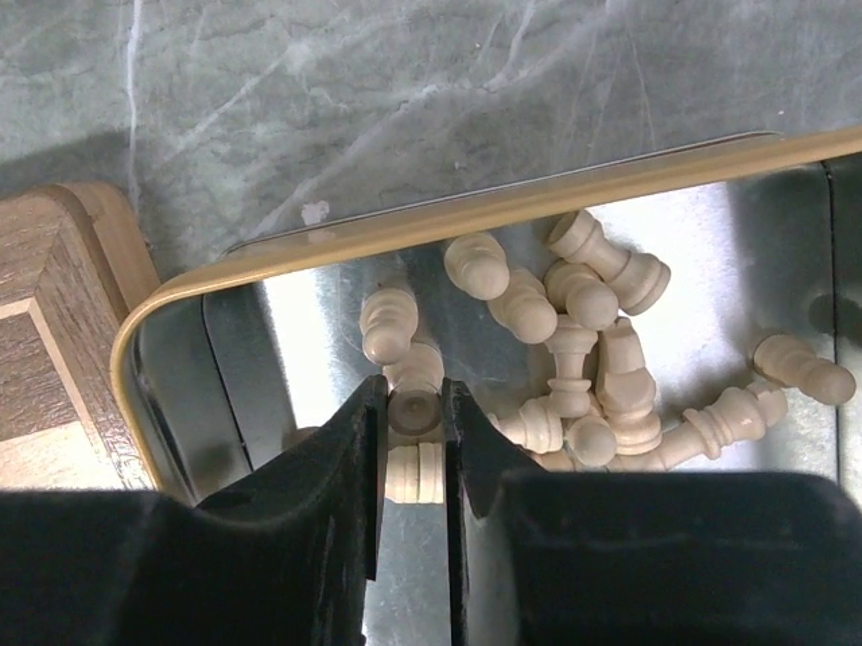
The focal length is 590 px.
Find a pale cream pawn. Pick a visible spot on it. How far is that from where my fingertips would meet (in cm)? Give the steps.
Where the fingertips would meet: pixel (417, 393), depth ≈ 14.9 cm
Pale cream pawn: pixel (784, 357), depth ≈ 16.7 cm
Ahead = object depth − fingertip depth = 16.7 − 14.9 = 1.8 cm
Right of the fingertips ≈ 10.5 cm
Down from the fingertips ≈ -0.8 cm
Total distance = √(ahead² + right² + down²) = √(1.8² + 10.5² + (-0.8)²) = 10.7 cm
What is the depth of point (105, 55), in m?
0.15
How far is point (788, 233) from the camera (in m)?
0.17
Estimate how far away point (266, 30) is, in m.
0.15
